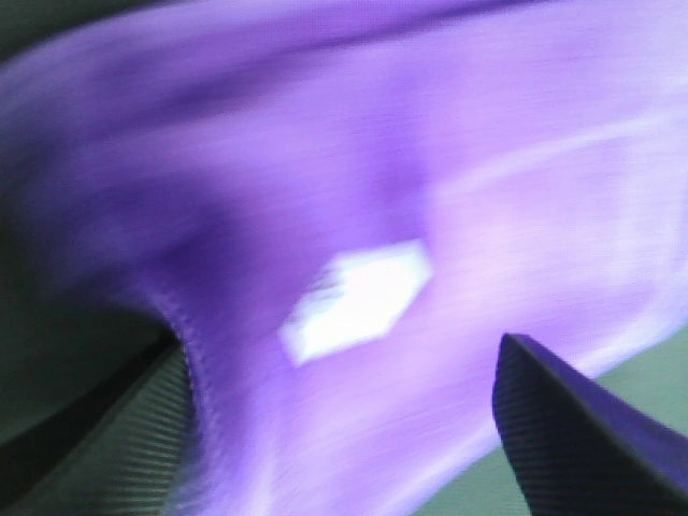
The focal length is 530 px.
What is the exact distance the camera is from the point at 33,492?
0.205ft

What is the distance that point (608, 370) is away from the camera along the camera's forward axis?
0.242 metres

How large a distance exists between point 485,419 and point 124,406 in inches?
5.43

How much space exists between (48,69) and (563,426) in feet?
0.328

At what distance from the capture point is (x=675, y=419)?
1.066 feet

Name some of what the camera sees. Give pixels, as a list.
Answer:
- tag [359,296]
- towel [484,161]

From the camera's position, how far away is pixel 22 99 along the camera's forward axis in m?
0.080

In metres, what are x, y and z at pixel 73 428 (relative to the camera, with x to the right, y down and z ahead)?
(-0.040, 0.029, 0.079)

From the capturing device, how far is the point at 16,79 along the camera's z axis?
7.9 centimetres

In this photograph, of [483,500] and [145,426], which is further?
[483,500]

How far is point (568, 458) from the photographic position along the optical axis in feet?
0.289

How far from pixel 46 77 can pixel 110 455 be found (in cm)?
5.8

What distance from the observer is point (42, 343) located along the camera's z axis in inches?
3.73

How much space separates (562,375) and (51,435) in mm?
85

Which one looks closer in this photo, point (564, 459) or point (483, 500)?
point (564, 459)

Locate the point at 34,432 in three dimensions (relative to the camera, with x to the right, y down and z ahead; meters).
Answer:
(-0.045, 0.029, 0.078)

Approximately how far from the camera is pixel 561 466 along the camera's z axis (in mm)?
90

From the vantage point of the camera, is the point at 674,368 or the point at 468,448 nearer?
the point at 468,448
